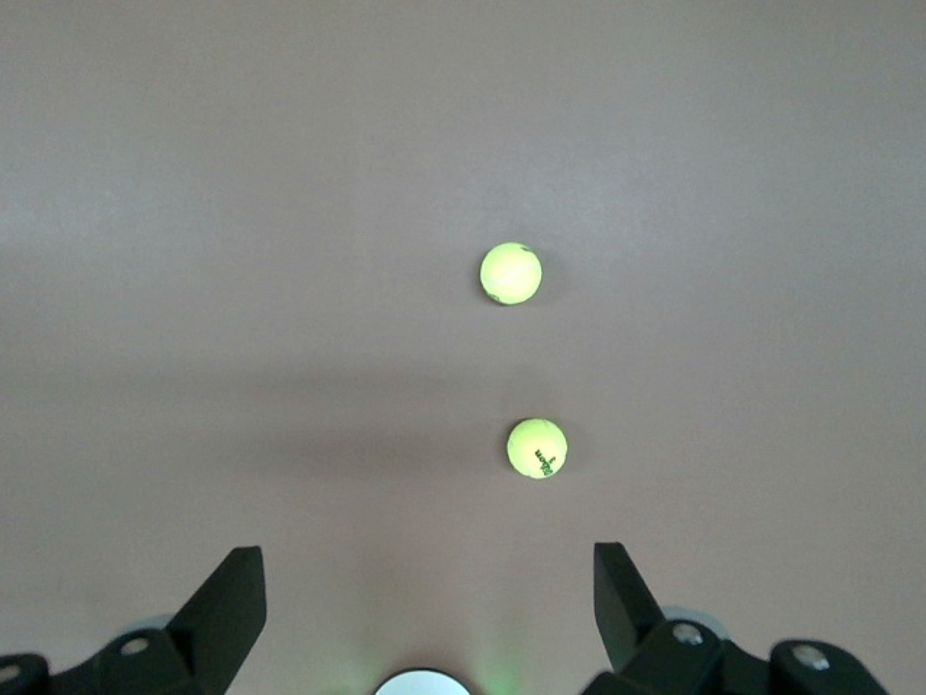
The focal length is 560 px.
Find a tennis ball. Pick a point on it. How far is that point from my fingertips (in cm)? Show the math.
Where the fingertips would meet: at (429, 553), depth ≈ 16.4 cm
Tennis ball: at (510, 274), depth ≈ 59.5 cm
Ahead = object depth - fingertip depth = 59.5 - 16.4 = 43.1 cm
Right of the fingertips ≈ 5.7 cm
Down from the fingertips ≈ -14.0 cm
Total distance = √(ahead² + right² + down²) = √(43.1² + 5.7² + (-14.0)²) = 45.7 cm
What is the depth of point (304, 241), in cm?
65.6
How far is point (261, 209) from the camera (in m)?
0.65
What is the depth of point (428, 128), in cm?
63.5
